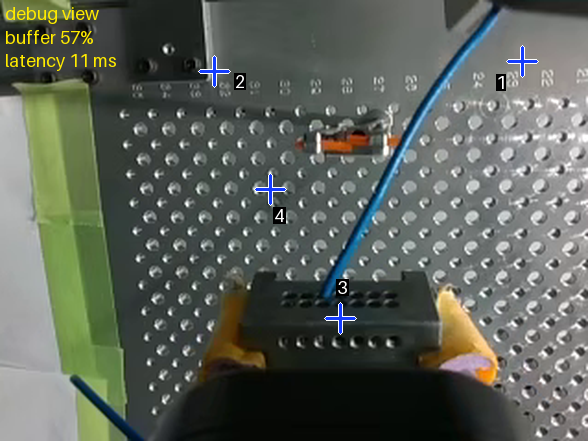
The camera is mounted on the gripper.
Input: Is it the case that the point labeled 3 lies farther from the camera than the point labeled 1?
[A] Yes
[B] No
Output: B
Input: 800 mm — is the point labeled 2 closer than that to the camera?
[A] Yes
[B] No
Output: A
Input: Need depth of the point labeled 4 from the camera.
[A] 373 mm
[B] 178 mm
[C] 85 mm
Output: A
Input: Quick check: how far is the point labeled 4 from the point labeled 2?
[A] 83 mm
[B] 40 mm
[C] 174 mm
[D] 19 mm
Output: A
